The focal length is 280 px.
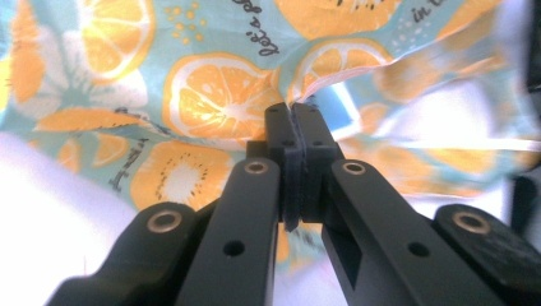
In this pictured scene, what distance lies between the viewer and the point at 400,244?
5.6 centimetres

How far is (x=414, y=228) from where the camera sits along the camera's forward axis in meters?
0.060

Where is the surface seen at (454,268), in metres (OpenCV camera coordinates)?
(0.034, 0.021, 0.051)

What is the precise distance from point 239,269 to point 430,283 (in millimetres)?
34

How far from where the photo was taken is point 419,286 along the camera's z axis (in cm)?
4.8

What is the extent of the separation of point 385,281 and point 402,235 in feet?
0.035

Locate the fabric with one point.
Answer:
(211, 96)

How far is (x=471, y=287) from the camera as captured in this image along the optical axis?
0.153 feet

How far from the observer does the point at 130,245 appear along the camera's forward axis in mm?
56

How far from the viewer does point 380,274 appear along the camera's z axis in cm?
5.6

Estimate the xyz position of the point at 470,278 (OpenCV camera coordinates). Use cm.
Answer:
(3.5, 2.2, 4.9)

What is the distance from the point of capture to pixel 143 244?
0.184 ft

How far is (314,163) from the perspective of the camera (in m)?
0.091
